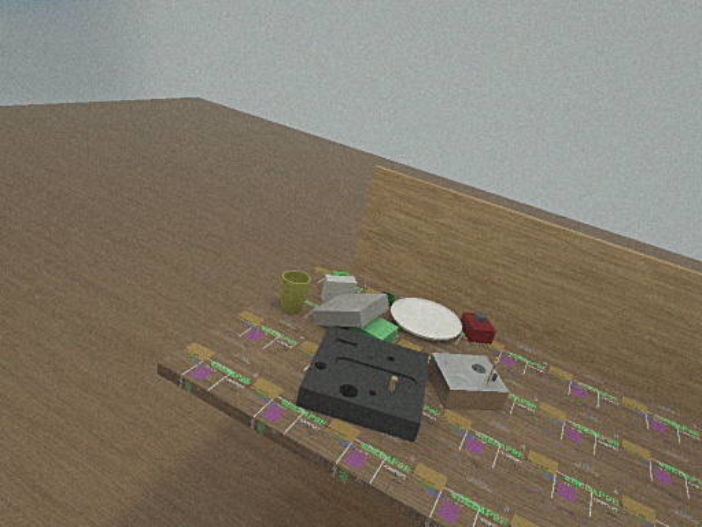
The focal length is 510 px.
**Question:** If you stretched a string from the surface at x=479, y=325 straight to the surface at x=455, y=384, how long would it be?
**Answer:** 28.2 cm

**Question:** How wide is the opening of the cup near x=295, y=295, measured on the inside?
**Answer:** 5.9 cm

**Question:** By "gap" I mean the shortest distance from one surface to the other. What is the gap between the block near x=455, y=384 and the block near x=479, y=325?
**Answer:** 12.1 cm

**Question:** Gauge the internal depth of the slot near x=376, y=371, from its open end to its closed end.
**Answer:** 0.6 cm

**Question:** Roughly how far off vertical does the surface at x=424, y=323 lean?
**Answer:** 90°

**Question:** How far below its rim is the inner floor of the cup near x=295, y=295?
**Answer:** 8.7 cm

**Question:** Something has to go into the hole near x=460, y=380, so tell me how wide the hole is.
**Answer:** 4.1 cm

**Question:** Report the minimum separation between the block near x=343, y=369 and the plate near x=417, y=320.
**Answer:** 10.5 cm

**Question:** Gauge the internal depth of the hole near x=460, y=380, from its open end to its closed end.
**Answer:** 0.4 cm

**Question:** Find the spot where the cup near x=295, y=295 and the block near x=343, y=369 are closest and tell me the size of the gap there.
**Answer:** 10.5 cm

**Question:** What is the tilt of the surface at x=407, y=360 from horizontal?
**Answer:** 0°

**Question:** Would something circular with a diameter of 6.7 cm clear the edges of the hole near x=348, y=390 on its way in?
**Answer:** No

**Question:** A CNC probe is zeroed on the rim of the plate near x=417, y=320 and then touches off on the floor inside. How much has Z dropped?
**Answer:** 1.8 cm

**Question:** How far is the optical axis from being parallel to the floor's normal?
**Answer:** 65°

